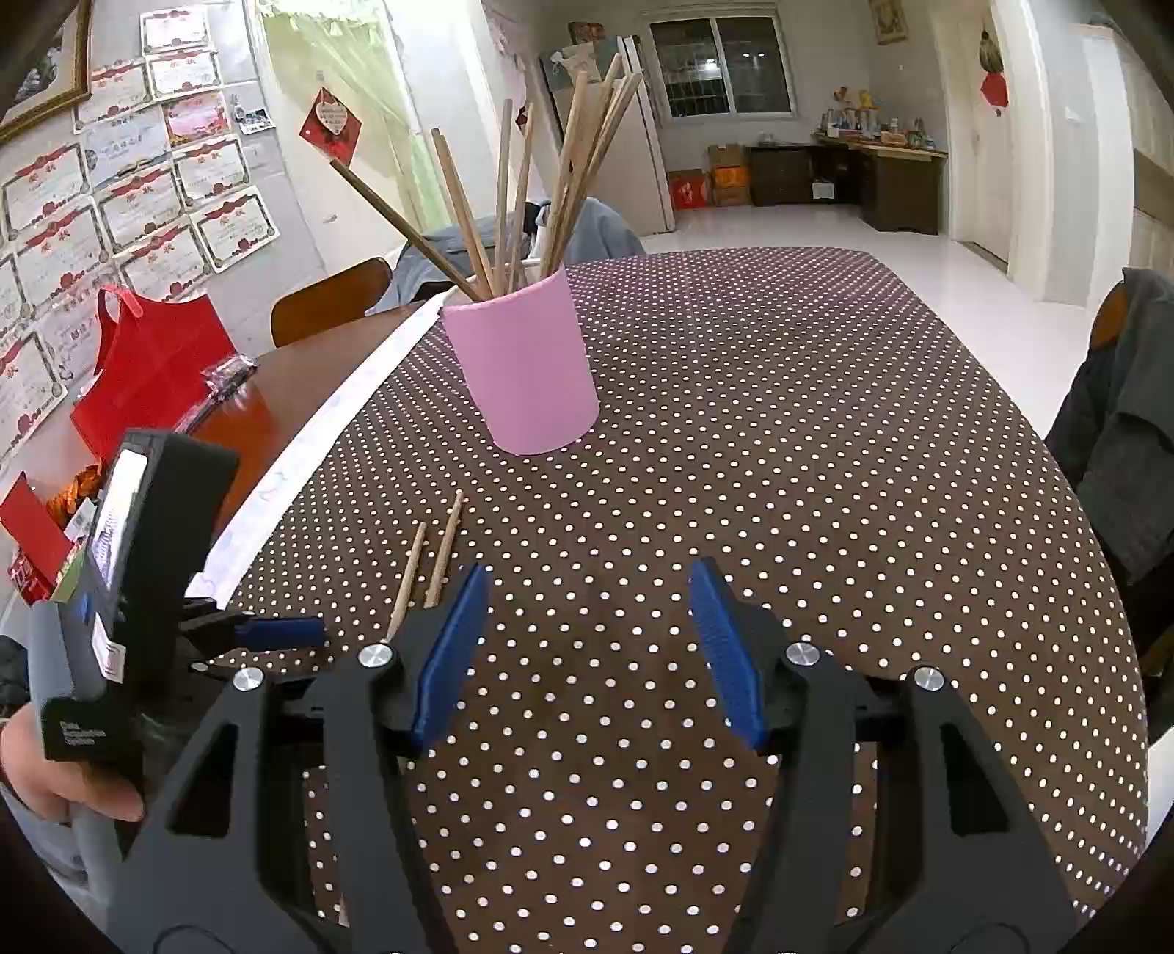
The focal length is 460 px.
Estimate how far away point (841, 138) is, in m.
2.853
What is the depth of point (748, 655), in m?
0.077
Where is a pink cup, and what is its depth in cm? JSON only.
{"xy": [519, 349], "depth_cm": 24.5}
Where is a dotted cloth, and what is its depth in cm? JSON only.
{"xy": [797, 425], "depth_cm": 26.4}
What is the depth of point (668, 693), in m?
0.162
